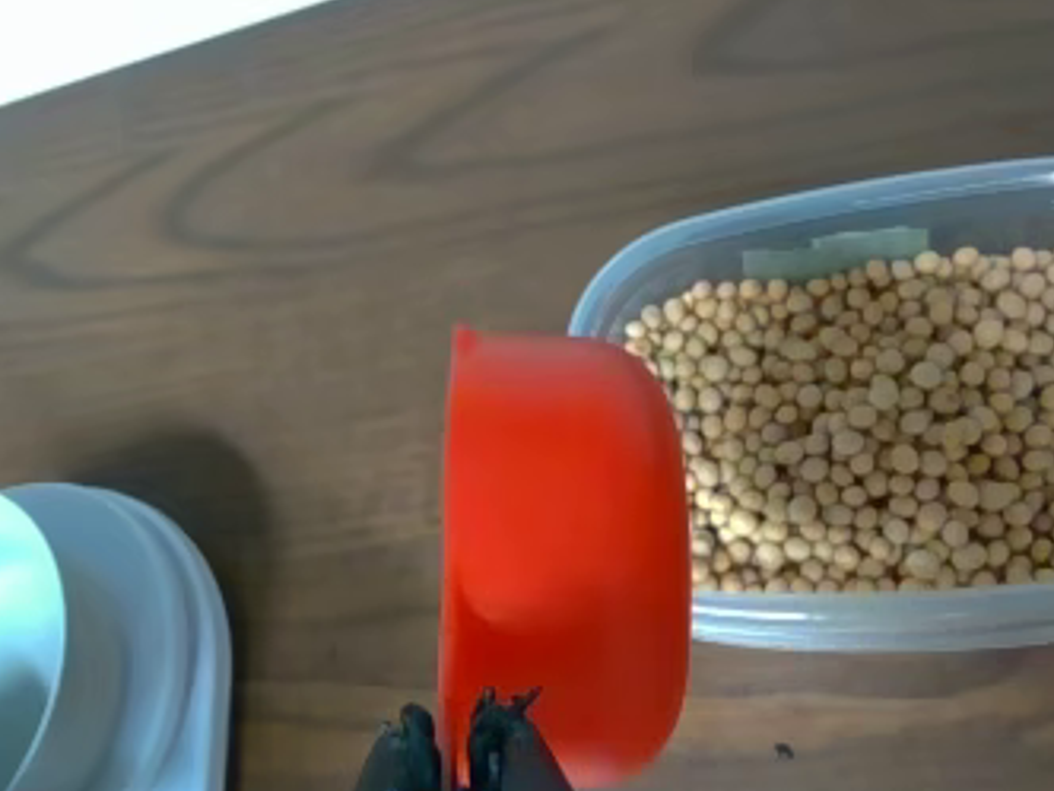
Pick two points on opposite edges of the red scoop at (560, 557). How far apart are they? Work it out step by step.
Real size: about 2.7 cm
Edges: (447, 555), (688, 561)
Apparent size = sqrt((688 - 447)^2 + (561 - 555)^2) = 241 px
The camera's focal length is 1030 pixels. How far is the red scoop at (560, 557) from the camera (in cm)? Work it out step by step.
Depth = focal length * real size / apparent size = 1030 * 2.7 / 241 = 11.5 cm
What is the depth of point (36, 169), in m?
0.514
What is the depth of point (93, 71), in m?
0.513
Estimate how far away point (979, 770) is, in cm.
27.4
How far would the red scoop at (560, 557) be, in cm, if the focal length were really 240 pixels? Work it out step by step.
Depth = focal length * real size / apparent size = 240 * 2.7 / 241 = 2.7 cm
